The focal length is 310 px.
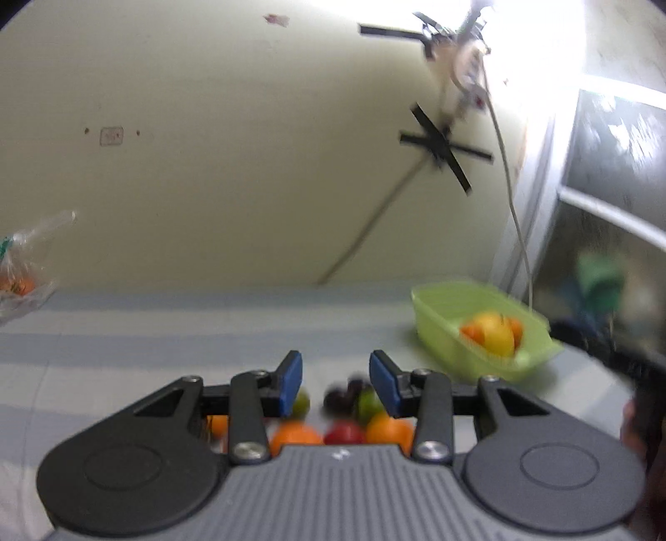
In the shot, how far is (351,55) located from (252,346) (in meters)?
0.413

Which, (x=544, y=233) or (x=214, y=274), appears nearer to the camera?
(x=214, y=274)

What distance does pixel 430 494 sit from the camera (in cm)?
4.6

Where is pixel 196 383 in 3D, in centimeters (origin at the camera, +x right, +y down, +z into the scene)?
(-4.8, 3.2, 9.1)

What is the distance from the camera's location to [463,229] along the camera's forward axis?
59.4 centimetres

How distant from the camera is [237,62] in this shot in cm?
30.5

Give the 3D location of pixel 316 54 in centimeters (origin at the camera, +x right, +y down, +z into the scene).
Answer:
(-3.4, -31.8, 33.7)

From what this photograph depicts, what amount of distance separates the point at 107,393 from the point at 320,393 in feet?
0.658

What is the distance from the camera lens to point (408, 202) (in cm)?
51.0

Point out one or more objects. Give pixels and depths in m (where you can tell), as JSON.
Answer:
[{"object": "light green basket", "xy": [441, 329], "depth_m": 0.326}, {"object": "yellow fruit", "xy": [495, 333], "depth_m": 0.310}, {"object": "red fruit", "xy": [344, 433], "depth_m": 0.203}, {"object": "clear plastic bag", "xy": [25, 266]}, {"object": "striped grey cloth", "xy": [167, 341], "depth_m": 0.293}]

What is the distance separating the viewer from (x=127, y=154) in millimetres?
300

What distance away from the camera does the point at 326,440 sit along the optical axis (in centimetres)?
20.3

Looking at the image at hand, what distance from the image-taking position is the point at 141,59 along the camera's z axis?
24.7 cm

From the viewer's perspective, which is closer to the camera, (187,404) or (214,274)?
(187,404)

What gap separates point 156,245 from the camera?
37.2 cm

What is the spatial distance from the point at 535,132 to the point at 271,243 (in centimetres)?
60.8

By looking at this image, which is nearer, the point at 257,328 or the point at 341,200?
the point at 257,328

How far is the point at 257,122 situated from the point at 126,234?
0.234 meters
